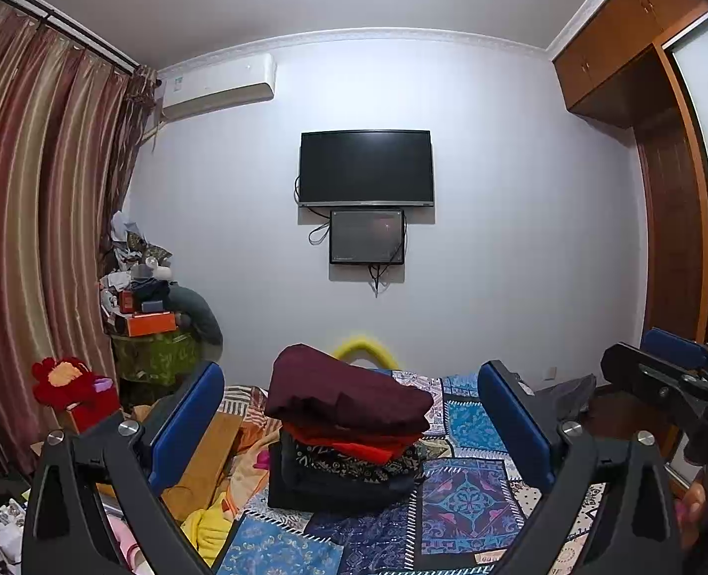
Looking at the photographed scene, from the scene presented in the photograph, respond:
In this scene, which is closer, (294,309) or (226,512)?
(226,512)

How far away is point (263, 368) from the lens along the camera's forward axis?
1791 mm

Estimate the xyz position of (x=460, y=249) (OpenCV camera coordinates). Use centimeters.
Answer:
(59.3, -20.8, 162.9)

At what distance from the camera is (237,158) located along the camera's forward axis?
1.652 meters

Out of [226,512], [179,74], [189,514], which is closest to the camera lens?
[226,512]

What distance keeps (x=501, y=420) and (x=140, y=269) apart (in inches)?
71.51

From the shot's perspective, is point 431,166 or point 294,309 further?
point 294,309

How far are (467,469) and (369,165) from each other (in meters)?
1.463

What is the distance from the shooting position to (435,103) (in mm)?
1538

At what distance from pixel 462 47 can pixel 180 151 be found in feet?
6.653

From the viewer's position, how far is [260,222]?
168.9 centimetres

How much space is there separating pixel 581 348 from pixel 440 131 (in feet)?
5.553

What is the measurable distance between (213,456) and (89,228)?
153.2 cm

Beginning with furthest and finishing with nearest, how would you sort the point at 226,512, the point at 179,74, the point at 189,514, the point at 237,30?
the point at 179,74
the point at 237,30
the point at 189,514
the point at 226,512

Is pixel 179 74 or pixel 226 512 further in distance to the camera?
pixel 179 74

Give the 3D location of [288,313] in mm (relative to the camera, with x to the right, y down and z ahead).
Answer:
(-377, 153, 1739)

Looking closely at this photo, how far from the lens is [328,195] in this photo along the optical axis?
5.186 feet

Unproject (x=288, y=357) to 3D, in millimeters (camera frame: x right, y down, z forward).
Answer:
(-132, 142, 599)

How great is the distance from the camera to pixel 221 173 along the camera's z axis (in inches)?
65.69

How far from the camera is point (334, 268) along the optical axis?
169.0 centimetres

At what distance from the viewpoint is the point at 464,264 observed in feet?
5.369

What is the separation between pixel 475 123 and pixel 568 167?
27.53 inches

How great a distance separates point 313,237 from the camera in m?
1.680
